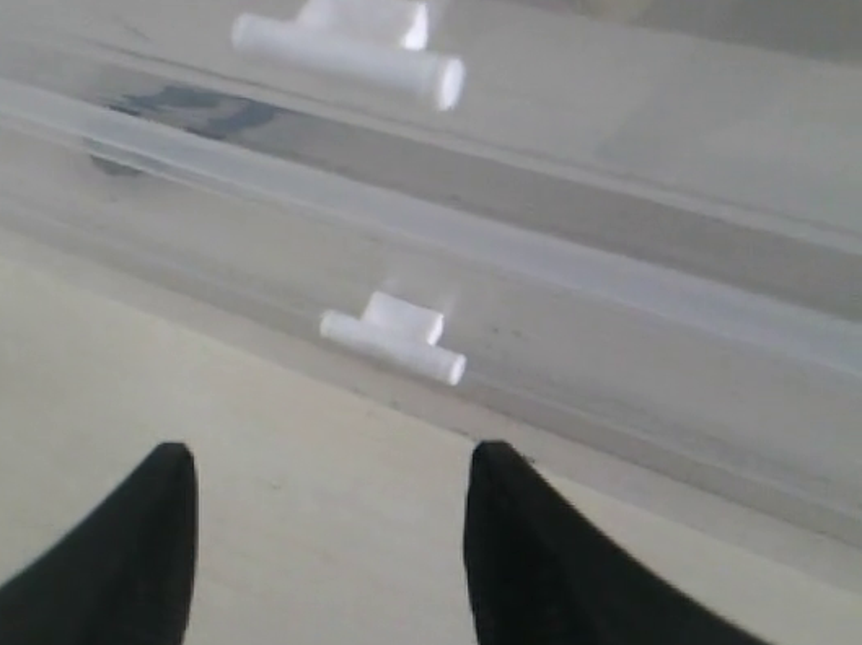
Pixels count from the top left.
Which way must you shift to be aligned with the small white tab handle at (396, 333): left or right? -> right
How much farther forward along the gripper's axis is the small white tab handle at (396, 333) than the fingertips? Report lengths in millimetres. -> 43
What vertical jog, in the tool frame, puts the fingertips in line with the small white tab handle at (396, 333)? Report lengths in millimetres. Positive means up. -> 7
